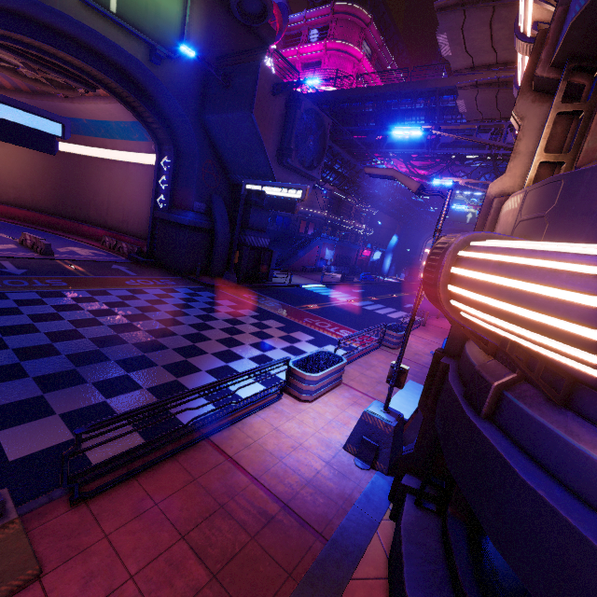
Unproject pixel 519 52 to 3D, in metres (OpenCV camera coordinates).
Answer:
(4.30, -4.80, 5.82)

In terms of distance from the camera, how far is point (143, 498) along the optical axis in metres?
4.64

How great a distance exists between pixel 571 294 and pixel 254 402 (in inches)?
284

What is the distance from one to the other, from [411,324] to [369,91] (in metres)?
29.9

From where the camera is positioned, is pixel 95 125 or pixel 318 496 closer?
pixel 318 496

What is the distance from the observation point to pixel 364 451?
21.0ft

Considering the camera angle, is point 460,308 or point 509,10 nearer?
point 460,308

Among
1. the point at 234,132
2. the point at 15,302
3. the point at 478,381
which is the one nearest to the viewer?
the point at 478,381

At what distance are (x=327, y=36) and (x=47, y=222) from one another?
44873mm

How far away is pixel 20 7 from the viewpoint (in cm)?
1356

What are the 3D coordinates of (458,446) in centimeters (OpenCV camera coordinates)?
(166, 154, 310)

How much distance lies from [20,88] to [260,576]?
3769 centimetres

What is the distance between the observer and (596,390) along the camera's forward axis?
2.30 m

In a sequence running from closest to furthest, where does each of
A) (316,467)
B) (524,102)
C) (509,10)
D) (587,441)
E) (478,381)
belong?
(587,441) → (478,381) → (524,102) → (316,467) → (509,10)

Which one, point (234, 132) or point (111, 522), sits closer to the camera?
point (111, 522)

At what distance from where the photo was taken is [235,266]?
2311 centimetres

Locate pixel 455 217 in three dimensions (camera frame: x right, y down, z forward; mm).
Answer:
(30014, -15408, 57000)

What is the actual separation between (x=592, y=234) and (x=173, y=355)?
33.1 feet

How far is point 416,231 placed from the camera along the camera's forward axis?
56.4 meters

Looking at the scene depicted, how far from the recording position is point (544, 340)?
1.83 m

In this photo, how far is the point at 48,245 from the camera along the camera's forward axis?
62.9 feet

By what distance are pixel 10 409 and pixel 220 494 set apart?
481 centimetres

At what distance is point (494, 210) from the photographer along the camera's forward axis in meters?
4.09
